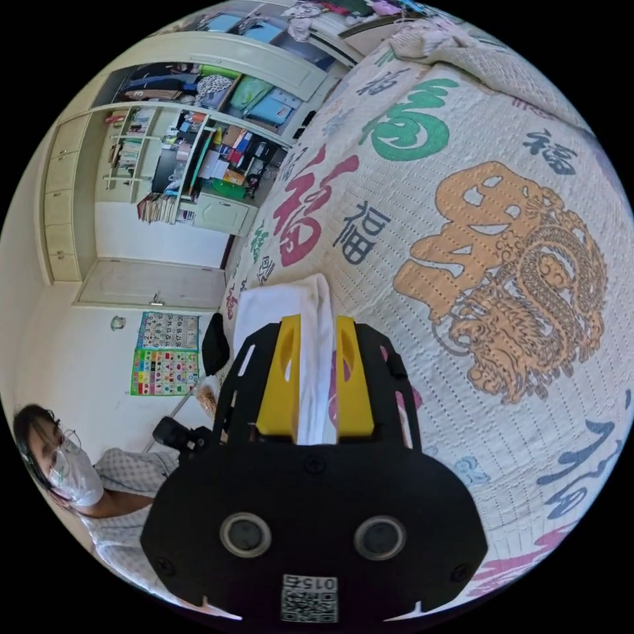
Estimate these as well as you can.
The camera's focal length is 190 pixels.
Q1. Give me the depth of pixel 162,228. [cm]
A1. 176 cm

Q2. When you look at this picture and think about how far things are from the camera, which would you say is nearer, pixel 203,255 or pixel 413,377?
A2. pixel 413,377

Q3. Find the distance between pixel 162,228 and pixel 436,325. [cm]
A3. 292 cm

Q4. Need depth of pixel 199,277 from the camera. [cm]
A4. 237 cm

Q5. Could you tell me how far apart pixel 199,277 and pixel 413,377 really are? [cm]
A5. 293 cm

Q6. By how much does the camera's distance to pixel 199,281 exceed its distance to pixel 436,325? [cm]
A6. 219 cm

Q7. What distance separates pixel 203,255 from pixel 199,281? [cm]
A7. 42 cm

